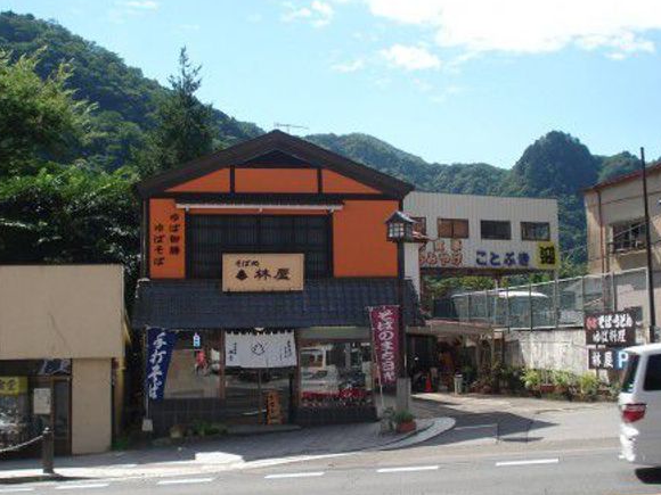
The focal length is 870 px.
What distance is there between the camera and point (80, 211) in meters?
31.9

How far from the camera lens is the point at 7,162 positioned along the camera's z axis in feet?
112

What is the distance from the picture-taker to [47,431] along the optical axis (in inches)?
710

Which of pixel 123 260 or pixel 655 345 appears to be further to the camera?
pixel 123 260

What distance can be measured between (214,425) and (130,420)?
432 cm

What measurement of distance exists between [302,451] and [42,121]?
21.0m

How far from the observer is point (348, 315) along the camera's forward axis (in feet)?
77.4

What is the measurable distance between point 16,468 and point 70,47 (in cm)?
5832

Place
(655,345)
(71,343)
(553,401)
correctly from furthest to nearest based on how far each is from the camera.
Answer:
(553,401)
(71,343)
(655,345)

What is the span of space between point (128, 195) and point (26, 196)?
12.1 feet

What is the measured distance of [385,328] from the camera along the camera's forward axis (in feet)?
73.7

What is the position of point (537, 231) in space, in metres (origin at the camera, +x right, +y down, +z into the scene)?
(11.17, -0.86, 47.84)

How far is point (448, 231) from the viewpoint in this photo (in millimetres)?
46142

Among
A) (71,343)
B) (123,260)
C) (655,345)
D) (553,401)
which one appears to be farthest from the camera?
(123,260)

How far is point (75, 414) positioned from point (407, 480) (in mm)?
11293

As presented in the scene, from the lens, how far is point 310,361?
933 inches

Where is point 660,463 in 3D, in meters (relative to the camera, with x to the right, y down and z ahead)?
(4.35, 2.86, 11.71)

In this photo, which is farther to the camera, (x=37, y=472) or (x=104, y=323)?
(x=104, y=323)

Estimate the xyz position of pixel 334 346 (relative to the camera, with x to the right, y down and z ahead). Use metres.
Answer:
(0.11, 2.70, 23.83)

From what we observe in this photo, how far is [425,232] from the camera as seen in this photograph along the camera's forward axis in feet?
148

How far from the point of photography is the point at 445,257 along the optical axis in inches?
1810

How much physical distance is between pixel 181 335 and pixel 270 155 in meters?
5.59
